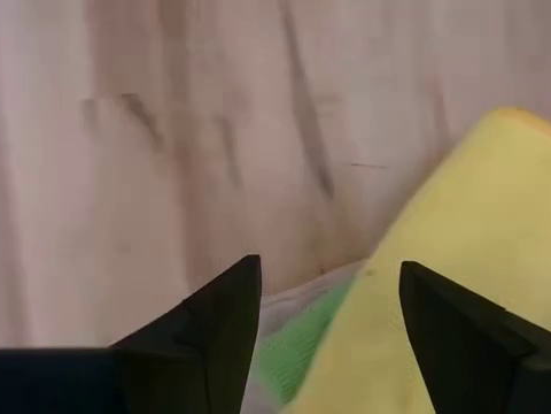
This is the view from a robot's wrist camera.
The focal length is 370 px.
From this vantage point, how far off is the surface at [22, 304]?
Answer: The distance between the lens and the surface at [22, 304] is 20.1 cm.
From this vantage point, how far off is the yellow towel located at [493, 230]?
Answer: The distance between the lens and the yellow towel located at [493, 230] is 13.2 cm.
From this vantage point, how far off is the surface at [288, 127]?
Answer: The distance between the lens and the surface at [288, 127] is 18.1 cm.
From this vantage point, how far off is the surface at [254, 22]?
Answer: The distance between the lens and the surface at [254, 22] is 18.3 cm.
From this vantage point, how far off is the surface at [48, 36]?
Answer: The distance between the lens and the surface at [48, 36] is 19.7 cm.
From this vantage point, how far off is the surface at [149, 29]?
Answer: The distance between the lens and the surface at [149, 29] is 19.0 cm.
